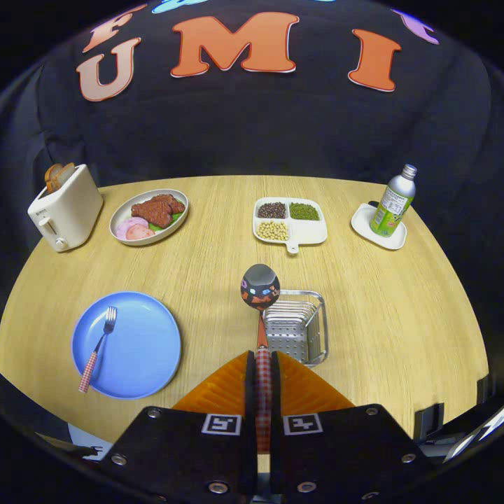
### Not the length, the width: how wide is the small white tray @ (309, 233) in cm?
14.8 centimetres.

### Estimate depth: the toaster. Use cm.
38.9 centimetres.

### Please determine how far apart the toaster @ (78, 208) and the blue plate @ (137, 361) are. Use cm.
41.0 centimetres.

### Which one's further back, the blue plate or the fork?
The fork.

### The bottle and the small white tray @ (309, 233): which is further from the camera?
The small white tray.

